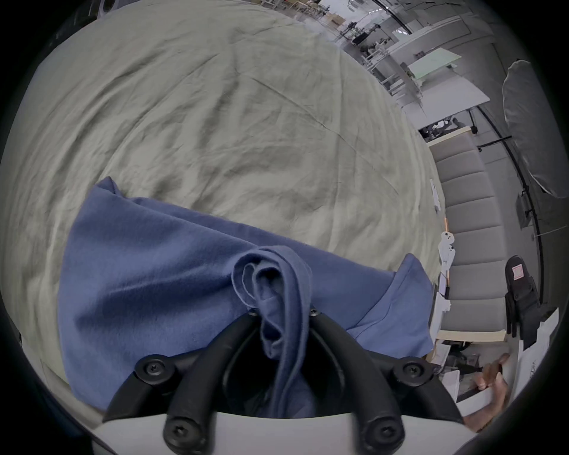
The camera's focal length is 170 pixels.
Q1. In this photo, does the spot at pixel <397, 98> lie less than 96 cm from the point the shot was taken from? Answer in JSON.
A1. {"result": false}

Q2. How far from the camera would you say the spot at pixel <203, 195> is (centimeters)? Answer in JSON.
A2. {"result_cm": 11}

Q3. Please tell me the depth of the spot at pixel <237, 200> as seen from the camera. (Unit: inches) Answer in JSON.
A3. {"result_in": 5}

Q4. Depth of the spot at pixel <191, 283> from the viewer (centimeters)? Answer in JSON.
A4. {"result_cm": 9}

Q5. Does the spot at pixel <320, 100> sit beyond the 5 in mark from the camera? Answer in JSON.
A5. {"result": true}

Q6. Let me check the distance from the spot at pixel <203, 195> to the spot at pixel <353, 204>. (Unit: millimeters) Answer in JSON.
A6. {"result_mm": 164}

